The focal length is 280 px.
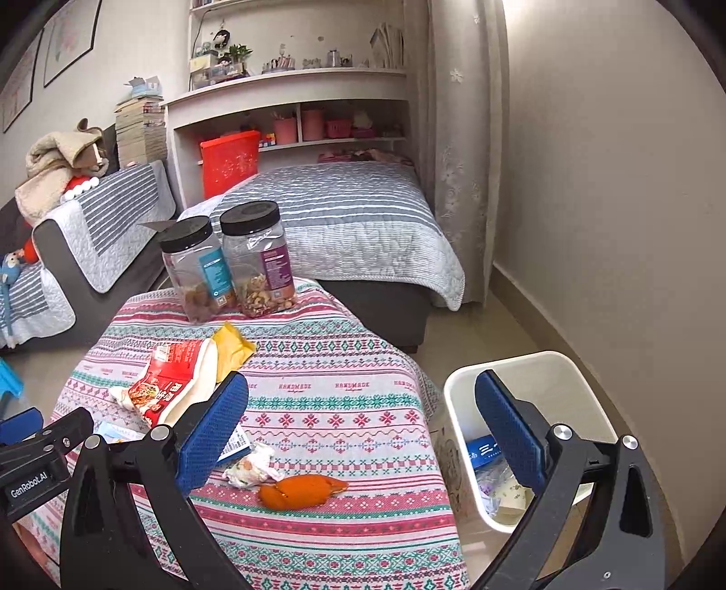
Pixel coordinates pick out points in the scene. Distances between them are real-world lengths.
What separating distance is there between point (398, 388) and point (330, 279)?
0.874 ft

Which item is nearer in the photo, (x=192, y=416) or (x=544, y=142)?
(x=192, y=416)

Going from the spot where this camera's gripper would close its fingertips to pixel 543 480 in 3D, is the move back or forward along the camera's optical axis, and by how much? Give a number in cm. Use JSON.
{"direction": "back", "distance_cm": 7.8}

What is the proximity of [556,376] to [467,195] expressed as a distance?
45.7 cm

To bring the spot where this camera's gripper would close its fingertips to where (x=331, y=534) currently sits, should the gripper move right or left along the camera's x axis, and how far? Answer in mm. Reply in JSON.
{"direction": "left", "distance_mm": 30}

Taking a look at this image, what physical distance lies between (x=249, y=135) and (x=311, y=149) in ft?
1.666

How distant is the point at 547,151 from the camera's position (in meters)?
0.547

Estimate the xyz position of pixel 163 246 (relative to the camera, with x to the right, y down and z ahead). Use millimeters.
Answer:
(-300, -75, 336)

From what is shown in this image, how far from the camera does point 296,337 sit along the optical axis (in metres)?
0.388

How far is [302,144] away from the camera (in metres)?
1.094

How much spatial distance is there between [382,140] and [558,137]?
3.077 feet

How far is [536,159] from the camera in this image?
59.6 cm

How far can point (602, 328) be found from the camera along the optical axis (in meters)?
0.474

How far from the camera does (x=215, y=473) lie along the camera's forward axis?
0.743 feet

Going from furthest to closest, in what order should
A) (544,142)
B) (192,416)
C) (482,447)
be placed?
(544,142) > (482,447) > (192,416)

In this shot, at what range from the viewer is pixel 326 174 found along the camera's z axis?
28.19 inches

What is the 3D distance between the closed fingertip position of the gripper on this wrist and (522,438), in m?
0.078

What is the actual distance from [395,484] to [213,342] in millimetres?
277

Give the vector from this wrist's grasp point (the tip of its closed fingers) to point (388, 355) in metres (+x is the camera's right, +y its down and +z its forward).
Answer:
(0.032, 0.043, 0.240)

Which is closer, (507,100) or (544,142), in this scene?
(507,100)

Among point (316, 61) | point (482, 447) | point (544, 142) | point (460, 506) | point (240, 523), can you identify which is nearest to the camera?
point (240, 523)

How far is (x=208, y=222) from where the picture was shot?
0.372m

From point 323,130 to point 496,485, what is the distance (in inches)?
54.06

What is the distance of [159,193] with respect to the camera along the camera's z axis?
3.099 feet

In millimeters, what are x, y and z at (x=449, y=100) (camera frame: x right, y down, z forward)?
(191, -433, 486)

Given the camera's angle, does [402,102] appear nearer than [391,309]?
No

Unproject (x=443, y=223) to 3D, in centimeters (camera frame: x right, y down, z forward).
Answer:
(19.7, -17.9, 65.3)
